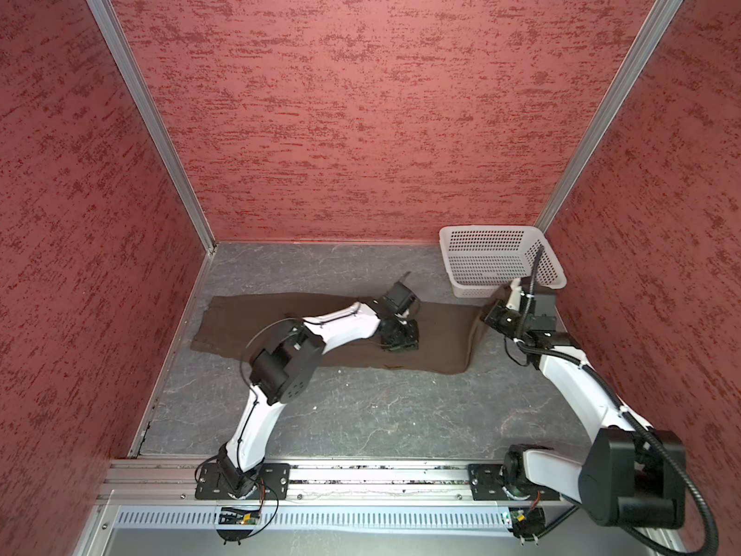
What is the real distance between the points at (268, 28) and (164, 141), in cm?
43.4
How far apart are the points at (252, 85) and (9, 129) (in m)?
0.49
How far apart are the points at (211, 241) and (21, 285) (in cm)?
70.5
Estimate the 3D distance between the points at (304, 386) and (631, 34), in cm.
106.1
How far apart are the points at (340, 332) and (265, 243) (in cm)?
74.3
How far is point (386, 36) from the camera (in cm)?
75.9
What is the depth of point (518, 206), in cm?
114.5
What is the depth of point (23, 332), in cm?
56.5
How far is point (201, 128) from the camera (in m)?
0.94
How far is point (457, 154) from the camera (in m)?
1.00
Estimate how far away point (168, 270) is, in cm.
101.1
